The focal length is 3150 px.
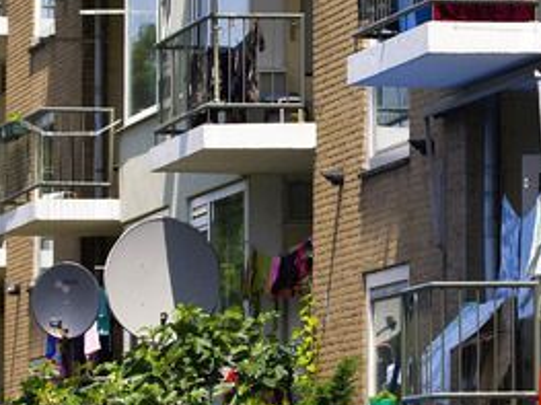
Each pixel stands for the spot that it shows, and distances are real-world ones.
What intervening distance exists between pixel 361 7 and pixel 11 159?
13343mm

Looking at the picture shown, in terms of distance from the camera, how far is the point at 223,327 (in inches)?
971

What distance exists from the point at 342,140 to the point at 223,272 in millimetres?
4103

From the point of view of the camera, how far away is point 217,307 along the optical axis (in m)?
29.7

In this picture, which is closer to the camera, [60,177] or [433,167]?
[433,167]

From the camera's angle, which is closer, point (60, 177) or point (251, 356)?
point (251, 356)

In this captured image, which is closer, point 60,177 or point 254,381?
point 254,381

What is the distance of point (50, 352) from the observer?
37.4 m

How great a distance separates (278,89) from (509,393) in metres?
7.78

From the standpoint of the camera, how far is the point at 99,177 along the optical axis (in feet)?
122

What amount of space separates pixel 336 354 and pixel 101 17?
10705 millimetres

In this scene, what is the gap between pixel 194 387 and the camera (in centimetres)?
2303

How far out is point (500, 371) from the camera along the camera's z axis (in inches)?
949

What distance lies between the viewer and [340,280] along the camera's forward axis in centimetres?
2858

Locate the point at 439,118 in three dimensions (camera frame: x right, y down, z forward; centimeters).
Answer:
(140, -70, 2616)

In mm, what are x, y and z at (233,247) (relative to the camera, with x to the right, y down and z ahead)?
(-382, 467, 32588)

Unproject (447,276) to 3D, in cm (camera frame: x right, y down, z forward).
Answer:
(145, 61, 2579)

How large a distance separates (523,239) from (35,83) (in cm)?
1664

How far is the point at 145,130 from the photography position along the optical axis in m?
35.0

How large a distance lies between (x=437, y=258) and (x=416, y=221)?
683mm

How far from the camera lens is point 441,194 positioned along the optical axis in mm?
26050
